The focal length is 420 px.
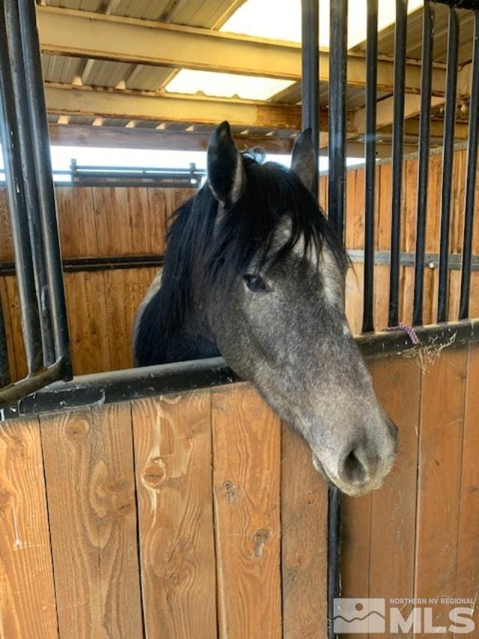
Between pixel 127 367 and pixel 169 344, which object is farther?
pixel 127 367

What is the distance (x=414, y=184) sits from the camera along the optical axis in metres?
3.36

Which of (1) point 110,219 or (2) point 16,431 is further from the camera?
(1) point 110,219

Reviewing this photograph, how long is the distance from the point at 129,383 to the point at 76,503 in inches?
9.7

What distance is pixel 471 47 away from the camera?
3.03 metres

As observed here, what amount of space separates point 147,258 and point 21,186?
3071mm

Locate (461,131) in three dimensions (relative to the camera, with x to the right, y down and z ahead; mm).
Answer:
(2696, -2282, 5051)

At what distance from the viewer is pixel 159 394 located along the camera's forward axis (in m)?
0.84

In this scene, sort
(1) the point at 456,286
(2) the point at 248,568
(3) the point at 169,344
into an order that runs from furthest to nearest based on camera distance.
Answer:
1. (1) the point at 456,286
2. (3) the point at 169,344
3. (2) the point at 248,568

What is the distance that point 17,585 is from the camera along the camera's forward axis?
763 mm

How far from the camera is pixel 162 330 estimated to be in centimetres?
126

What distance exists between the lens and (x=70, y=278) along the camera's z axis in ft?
11.1

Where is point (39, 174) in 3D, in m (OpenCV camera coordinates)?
(-0.35, -0.26, 0.74)

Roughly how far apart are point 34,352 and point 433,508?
121 cm

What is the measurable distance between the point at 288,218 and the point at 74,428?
1.92 ft

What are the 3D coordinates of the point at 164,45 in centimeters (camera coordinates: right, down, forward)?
(-43, -157, 238)

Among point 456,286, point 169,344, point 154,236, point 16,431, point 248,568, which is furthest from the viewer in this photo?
point 154,236

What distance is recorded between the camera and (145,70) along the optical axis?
120 inches

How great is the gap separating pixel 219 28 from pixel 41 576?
8.77ft

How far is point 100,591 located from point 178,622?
213 millimetres

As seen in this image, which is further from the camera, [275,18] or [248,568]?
[275,18]

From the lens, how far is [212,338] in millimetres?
1076

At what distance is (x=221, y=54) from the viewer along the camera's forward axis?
98.6 inches
